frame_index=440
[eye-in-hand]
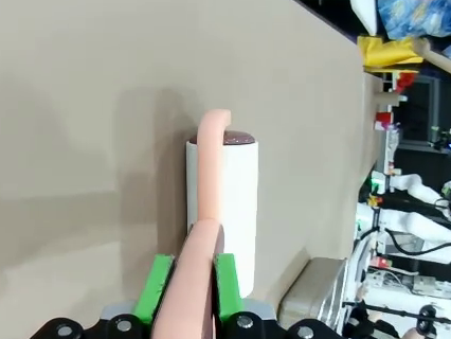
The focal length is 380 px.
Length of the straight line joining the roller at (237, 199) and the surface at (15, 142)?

roughly 12.8 cm

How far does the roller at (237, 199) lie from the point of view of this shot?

roughly 22.2 cm

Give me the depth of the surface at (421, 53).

roughly 147.1 cm

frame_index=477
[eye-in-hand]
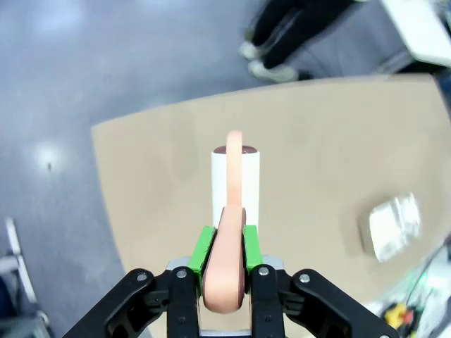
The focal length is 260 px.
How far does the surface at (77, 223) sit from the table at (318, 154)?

roughly 123.8 cm

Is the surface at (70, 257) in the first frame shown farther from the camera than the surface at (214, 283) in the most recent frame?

yes

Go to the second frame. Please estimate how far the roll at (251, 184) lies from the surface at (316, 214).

roughly 39.1 cm

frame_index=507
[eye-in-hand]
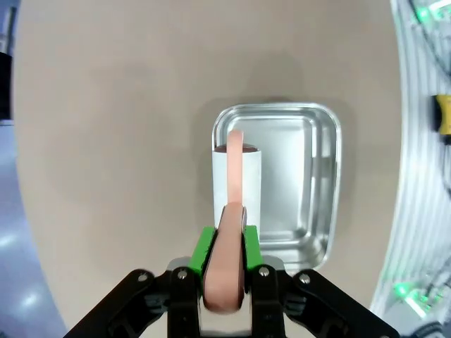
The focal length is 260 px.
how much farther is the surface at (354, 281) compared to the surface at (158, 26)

roughly 5.0 cm

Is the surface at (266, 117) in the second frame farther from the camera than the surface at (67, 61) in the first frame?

yes

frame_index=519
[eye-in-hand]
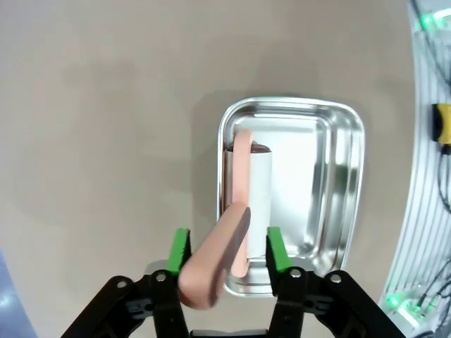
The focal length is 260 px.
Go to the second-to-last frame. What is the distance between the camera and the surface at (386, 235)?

roughly 30.9 cm

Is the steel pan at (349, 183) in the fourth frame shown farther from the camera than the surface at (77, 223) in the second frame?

no

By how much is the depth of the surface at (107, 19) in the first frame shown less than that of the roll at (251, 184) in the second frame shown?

3.5 cm

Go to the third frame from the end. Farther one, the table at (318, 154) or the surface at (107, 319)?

the table at (318, 154)

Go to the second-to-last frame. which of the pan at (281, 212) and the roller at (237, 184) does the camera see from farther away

the pan

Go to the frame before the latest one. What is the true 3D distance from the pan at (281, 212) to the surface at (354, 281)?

roughly 16.8 cm

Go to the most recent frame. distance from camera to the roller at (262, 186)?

roughly 21.3 cm

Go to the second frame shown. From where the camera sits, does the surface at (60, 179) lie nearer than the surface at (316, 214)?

no

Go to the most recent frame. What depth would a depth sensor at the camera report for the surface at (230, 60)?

roughly 23.8 cm

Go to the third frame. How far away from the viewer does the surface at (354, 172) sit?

roughly 29.5 cm

